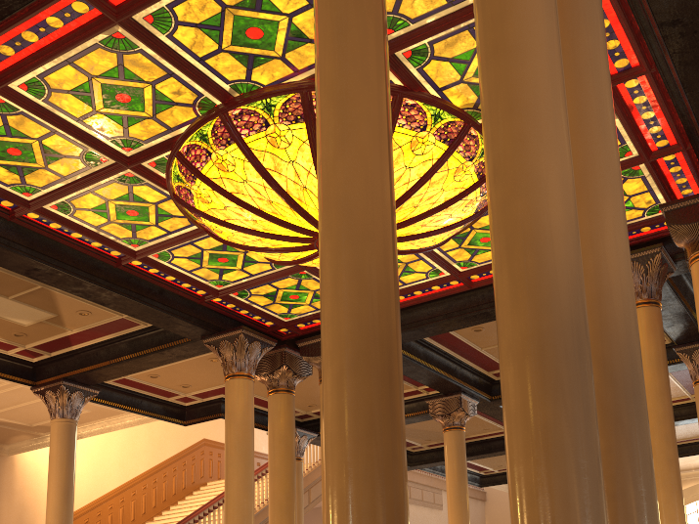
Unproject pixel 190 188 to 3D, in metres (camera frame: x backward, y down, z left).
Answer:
(-7.67, -0.59, 1.36)

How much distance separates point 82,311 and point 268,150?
15.3 feet

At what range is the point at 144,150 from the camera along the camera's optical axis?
7.53 m

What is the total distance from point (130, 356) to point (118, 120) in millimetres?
4908

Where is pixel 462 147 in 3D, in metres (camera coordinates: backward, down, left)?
(-7.21, -0.91, -0.91)

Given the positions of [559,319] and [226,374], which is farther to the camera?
[226,374]

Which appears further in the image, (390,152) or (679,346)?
(679,346)

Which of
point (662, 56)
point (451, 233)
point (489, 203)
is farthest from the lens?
point (451, 233)

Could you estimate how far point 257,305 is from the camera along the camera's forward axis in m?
10.6

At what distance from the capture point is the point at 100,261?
30.4 feet

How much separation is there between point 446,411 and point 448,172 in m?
6.71

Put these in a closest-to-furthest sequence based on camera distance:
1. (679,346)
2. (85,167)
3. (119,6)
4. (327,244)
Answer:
(327,244) < (119,6) < (85,167) < (679,346)

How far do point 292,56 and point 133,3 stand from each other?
1.11 m

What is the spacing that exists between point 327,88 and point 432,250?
5365 mm

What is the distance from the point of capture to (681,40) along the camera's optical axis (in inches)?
235

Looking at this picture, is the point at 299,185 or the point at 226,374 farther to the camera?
the point at 226,374

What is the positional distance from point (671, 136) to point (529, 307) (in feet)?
16.3

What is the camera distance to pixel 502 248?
3325mm

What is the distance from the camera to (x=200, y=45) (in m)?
6.40

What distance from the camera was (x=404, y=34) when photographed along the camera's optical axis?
20.7 feet

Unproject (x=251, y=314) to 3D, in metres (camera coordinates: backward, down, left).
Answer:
(-10.83, 0.66, 1.21)

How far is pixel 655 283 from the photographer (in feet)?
28.7

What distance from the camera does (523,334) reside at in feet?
10.2
